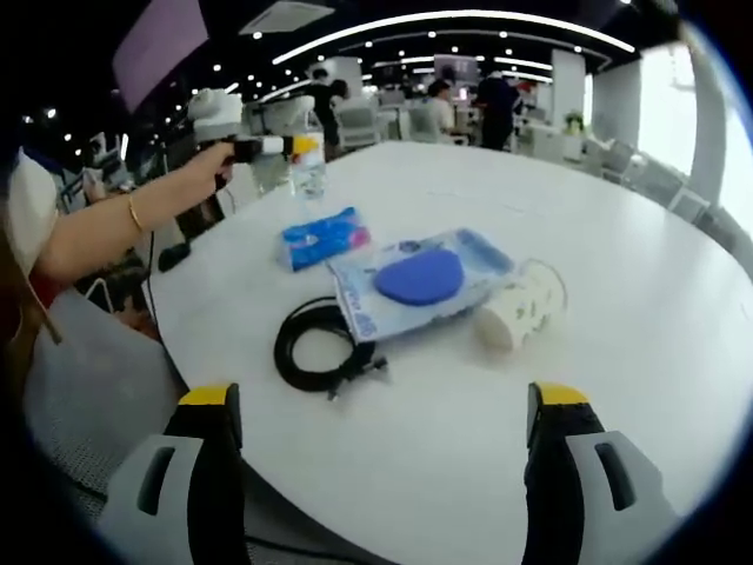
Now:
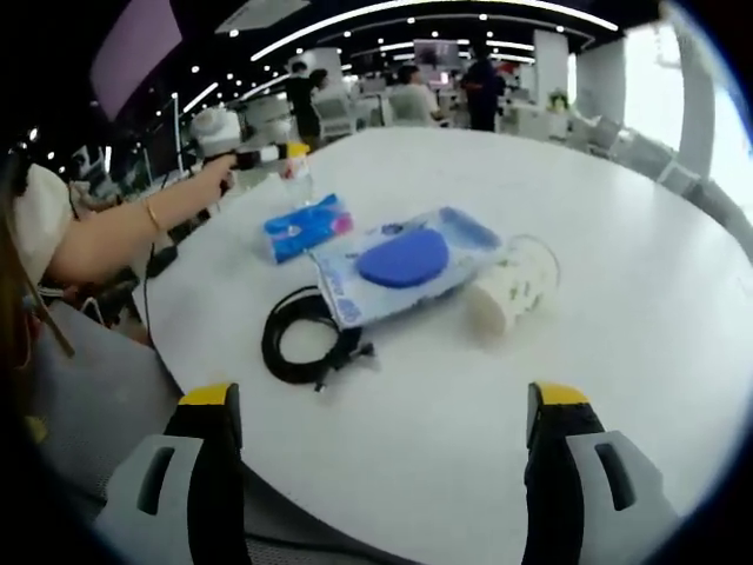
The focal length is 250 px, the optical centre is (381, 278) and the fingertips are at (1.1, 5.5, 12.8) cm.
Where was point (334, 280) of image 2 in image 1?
[352, 294]
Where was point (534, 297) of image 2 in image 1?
[541, 317]
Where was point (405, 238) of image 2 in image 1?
[422, 257]
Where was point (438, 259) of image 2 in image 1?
[454, 280]
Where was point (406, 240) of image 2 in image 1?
[423, 259]
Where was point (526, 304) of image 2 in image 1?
[533, 324]
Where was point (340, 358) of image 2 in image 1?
[353, 370]
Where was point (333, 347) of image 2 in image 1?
[347, 359]
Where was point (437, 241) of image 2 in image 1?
[453, 263]
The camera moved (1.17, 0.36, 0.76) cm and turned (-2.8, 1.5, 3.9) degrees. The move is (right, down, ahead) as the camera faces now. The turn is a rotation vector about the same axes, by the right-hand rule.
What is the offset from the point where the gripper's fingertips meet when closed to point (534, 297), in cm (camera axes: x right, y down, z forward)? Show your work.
Same point in image 1: (541, 317)
Lens distortion: too large to triangulate
Depth ≈ 18.8 cm
Right of the camera ≈ 13.4 cm
Down from the camera ≈ 1.6 cm
From the fingertips = (right, down, depth) − fingertips = (13.4, 1.6, 18.8) − (1.1, 5.5, 12.8) = (12.3, -3.9, 6.0) cm
Between the fingers? no
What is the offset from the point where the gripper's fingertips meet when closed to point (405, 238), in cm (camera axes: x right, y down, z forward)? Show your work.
Same point in image 1: (422, 257)
Lens distortion: small
Without the rotation = (422, 257) rotated by (2.8, -1.5, -3.9) degrees = (414, 242)
Shift in x = 414 − 405 = 9 px, too small to triangulate
Depth ≈ 29.5 cm
Right of the camera = (x − centre x) × depth ÷ focal length = (405 − 381) × 29.5 ÷ 250 = 2.8 cm
Down from the camera = (y − centre y) × depth ÷ focal length = (238 − 278) × 29.5 ÷ 250 = -4.7 cm
From the fingertips = (right, down, depth) − fingertips = (2.8, -4.7, 29.5) − (1.1, 5.5, 12.8) = (1.7, -10.2, 16.7) cm
Between the fingers? no
